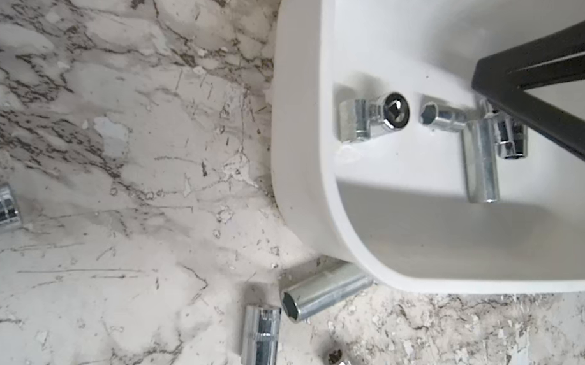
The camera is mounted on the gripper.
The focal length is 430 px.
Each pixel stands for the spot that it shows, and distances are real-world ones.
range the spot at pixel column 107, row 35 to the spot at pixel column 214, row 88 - 5.1 cm
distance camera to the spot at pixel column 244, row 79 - 21.2 cm
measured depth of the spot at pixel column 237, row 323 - 20.1 cm
